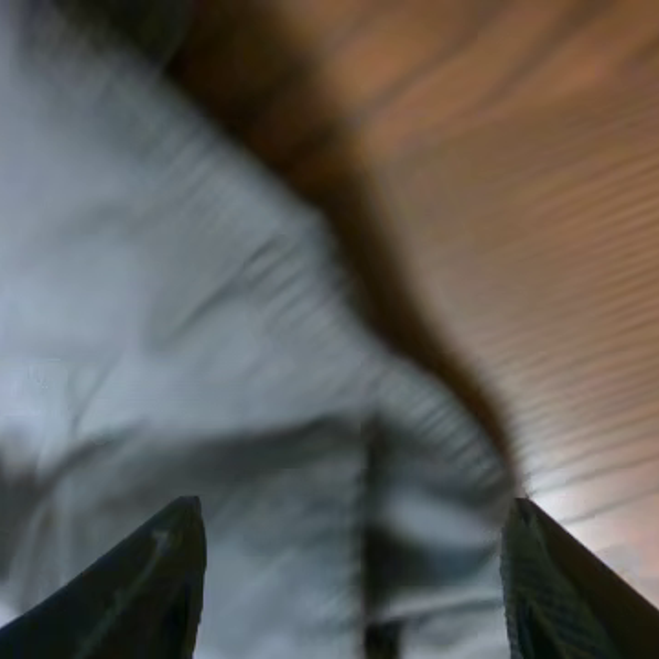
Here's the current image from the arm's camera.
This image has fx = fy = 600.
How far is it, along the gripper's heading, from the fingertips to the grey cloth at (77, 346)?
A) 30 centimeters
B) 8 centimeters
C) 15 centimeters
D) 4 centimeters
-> C) 15 centimeters
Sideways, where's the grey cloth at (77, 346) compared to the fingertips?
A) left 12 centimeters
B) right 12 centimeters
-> A) left 12 centimeters
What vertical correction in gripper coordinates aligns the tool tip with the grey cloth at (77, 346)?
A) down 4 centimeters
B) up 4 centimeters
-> A) down 4 centimeters
